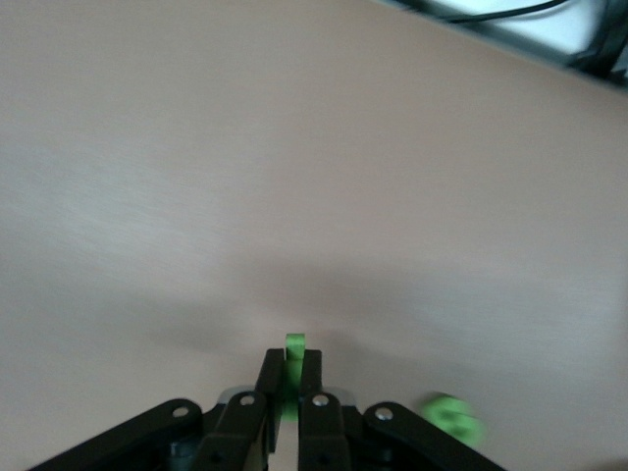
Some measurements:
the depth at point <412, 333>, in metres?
0.224
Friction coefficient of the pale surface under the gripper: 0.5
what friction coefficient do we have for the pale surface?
The pale surface's friction coefficient is 0.5.
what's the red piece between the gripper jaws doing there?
The piece between the jaws is green, not red.
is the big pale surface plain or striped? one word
Plain
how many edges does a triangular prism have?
Nine edges
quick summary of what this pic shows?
A black gripper with a green piece between its jaws over a pale surface, with a rounded green piece to its right and a dark edge with a cable at the top right.
